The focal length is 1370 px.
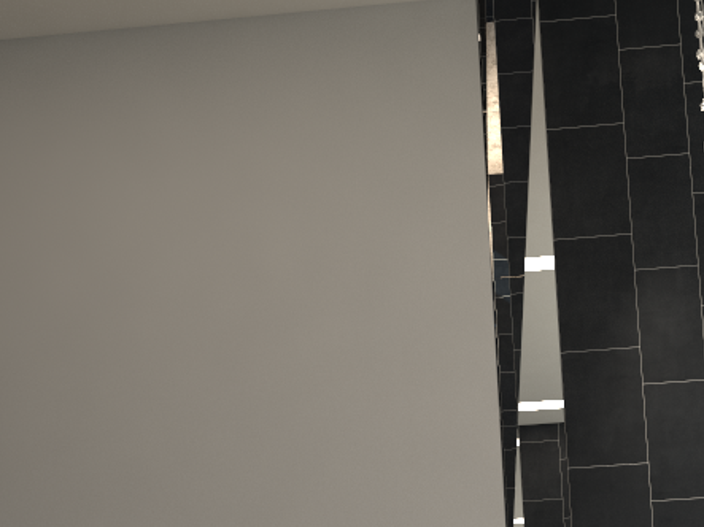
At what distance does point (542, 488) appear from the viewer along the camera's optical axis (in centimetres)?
629

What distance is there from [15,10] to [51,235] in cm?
109

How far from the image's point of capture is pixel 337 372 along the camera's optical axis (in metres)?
6.64

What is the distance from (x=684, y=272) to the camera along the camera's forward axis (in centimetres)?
667

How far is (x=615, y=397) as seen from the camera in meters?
6.44

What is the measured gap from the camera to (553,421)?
6.42 metres

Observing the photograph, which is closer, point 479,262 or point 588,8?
point 479,262

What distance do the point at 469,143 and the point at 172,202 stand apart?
4.78 feet

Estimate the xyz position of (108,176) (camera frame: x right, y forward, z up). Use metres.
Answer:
(-1.18, 7.20, 0.39)

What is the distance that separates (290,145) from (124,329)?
3.95 feet

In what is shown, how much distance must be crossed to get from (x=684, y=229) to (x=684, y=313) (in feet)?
1.36

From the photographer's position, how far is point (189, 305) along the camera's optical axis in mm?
6864

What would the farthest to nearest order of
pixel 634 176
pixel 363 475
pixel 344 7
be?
1. pixel 344 7
2. pixel 634 176
3. pixel 363 475

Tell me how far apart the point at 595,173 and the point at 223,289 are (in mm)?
1845

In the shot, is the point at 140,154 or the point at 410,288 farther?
the point at 140,154

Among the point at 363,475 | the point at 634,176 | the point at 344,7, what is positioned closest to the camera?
the point at 363,475

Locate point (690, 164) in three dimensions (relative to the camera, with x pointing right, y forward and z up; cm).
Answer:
(160, 691, 44)

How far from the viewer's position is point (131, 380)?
6.73 m

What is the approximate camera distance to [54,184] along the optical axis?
7.21m

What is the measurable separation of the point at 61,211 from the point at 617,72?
2.76 m

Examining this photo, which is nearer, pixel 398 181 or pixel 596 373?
pixel 596 373

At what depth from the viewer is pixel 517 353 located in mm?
6588

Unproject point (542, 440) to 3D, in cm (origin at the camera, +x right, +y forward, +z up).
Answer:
(88, 639, -78)
